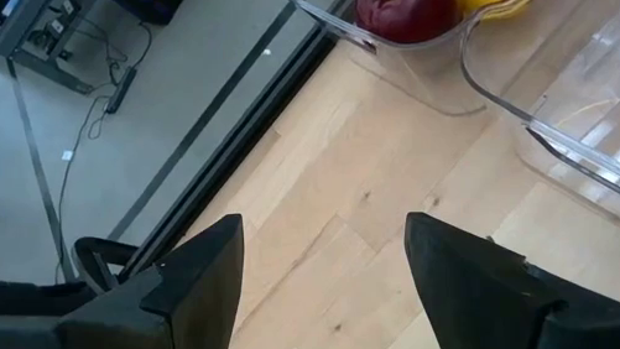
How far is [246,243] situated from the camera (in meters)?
0.355

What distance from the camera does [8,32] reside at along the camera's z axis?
2.110 meters

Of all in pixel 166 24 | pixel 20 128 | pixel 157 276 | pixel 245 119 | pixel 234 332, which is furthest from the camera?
pixel 20 128

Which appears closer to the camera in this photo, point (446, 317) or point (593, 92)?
point (446, 317)

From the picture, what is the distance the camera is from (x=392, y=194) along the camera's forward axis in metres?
0.301

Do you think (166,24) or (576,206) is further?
(166,24)

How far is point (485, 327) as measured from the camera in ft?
0.238

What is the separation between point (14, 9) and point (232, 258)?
276.1cm

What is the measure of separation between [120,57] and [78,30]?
0.504 meters

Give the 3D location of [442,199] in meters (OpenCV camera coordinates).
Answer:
(0.090, 0.017, 0.282)

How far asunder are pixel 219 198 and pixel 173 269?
32.3cm

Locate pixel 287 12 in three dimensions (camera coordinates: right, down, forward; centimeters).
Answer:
(-9.9, -70.2, 172.4)

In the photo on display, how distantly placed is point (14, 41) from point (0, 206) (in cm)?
120.7

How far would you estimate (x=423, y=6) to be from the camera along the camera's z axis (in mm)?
246

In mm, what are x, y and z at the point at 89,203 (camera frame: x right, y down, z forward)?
(-1183, 157, 2076)

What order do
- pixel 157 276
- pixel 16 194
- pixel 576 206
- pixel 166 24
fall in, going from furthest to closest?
pixel 16 194
pixel 166 24
pixel 576 206
pixel 157 276

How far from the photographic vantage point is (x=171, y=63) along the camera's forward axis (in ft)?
6.839

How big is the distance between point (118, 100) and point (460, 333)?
2.482m

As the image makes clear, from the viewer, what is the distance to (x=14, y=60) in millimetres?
2213

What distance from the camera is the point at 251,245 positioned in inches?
13.85

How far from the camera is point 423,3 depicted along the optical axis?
0.808 ft

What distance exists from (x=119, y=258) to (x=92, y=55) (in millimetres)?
2693

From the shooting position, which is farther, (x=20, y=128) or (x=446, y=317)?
(x=20, y=128)
